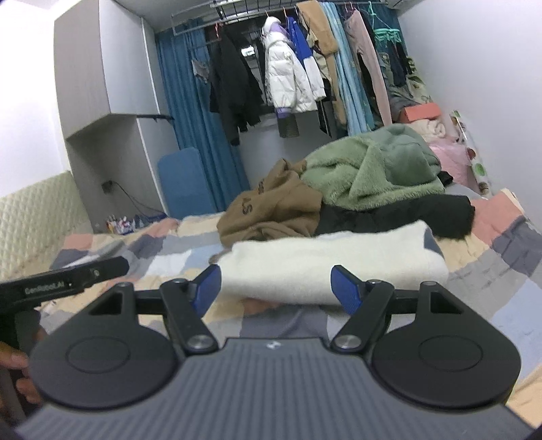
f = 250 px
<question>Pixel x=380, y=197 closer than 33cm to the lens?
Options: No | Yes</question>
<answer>No</answer>
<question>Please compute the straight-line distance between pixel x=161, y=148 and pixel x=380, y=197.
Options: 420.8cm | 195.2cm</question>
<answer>195.2cm</answer>
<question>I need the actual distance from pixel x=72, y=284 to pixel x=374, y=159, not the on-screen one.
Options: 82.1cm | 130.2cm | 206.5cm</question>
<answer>82.1cm</answer>
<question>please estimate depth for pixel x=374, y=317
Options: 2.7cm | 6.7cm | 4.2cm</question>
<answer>6.7cm</answer>
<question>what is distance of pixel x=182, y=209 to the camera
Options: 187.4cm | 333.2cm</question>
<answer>187.4cm</answer>
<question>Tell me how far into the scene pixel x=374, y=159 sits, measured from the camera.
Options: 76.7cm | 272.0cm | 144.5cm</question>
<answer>76.7cm</answer>
